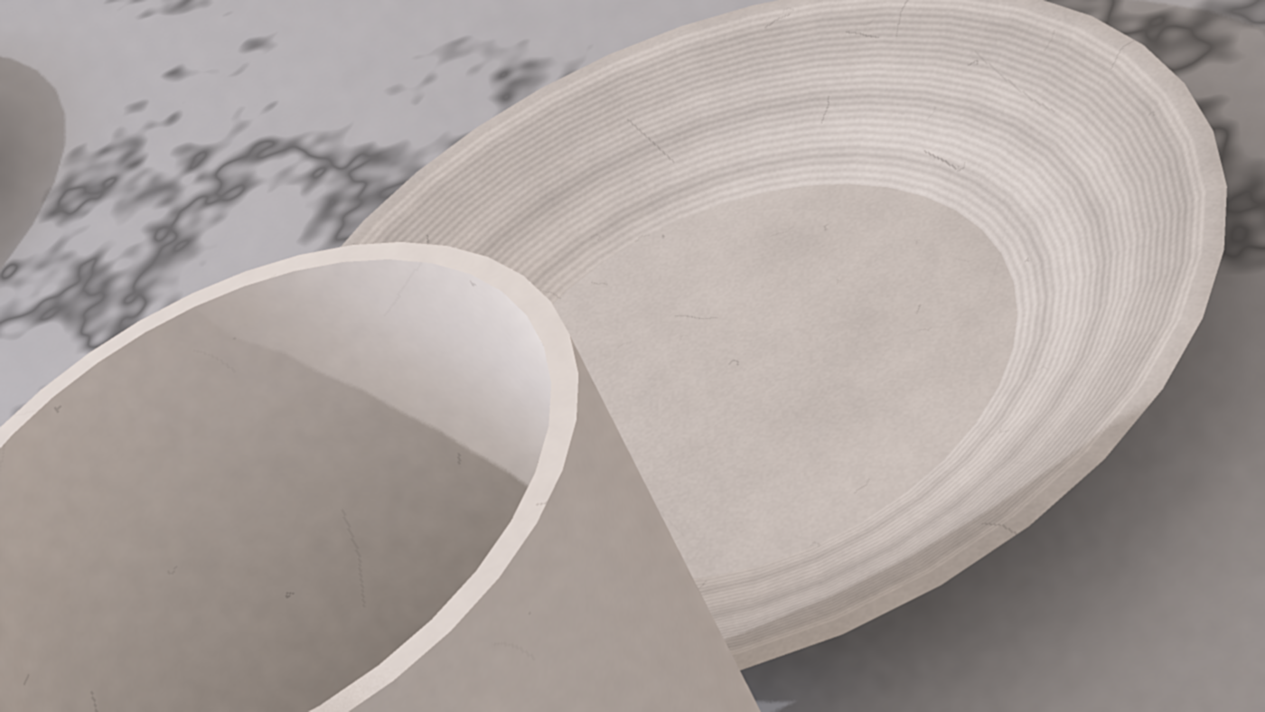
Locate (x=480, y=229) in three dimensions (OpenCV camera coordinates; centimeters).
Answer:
(-2.9, -2.4, 43.9)

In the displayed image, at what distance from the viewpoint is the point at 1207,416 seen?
0.352 meters

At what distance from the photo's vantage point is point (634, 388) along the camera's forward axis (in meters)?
0.402

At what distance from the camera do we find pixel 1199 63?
420mm

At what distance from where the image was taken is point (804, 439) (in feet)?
1.234

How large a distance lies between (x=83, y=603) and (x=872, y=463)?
0.138 meters

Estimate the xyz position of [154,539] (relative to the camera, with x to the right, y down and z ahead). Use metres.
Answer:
(-0.059, 0.023, 0.284)

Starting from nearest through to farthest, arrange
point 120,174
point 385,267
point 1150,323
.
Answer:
point 385,267 → point 1150,323 → point 120,174

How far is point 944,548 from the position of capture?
325 mm

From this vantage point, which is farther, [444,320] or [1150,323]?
[1150,323]

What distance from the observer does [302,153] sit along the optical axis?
0.515m

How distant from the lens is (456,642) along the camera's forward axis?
21.5cm

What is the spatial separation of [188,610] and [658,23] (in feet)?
0.799

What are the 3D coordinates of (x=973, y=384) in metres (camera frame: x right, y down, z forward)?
(0.055, 0.005, 0.371)

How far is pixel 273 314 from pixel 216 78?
0.296 m

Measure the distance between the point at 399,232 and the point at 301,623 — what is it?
150mm

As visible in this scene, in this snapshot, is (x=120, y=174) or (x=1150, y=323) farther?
(x=120, y=174)

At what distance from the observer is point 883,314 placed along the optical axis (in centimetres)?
39.2

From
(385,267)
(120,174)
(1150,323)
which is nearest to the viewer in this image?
(385,267)

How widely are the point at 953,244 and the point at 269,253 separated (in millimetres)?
160

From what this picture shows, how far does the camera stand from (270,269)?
27.3cm

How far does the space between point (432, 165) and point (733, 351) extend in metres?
0.083
